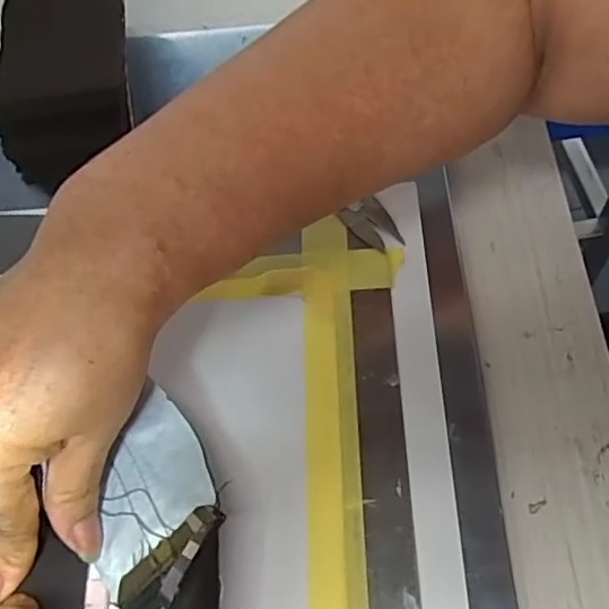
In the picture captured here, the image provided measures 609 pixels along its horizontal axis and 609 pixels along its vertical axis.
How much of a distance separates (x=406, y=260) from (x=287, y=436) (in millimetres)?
111

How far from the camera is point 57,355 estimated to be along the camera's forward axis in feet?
0.752

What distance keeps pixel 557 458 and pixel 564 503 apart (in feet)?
0.066

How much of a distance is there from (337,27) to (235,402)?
0.168 metres

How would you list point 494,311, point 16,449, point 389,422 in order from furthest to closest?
point 494,311, point 389,422, point 16,449

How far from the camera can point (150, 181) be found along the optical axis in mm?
232

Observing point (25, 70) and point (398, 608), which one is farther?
point (25, 70)

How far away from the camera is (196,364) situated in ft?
1.034

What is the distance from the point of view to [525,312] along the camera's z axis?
12.53 inches

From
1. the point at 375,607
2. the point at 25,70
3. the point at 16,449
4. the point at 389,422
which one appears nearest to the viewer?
the point at 16,449

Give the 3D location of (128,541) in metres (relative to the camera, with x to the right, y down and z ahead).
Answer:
(-0.074, 0.100, 0.270)

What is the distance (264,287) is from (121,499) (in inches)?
4.85

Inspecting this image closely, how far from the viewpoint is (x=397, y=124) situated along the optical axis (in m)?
0.246

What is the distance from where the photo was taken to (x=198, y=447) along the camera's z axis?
271mm

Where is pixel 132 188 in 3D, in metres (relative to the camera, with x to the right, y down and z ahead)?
(-0.061, -0.042, 0.232)

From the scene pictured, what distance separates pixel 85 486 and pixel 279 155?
0.155 metres

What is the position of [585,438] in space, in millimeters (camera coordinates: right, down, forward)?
(130, 62, 284)

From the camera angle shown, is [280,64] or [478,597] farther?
[478,597]

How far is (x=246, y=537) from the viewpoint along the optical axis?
0.277 metres

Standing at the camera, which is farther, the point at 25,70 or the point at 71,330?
the point at 25,70

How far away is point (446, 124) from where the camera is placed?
0.832ft

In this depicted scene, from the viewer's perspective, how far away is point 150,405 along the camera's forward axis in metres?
0.282

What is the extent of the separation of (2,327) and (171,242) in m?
0.067
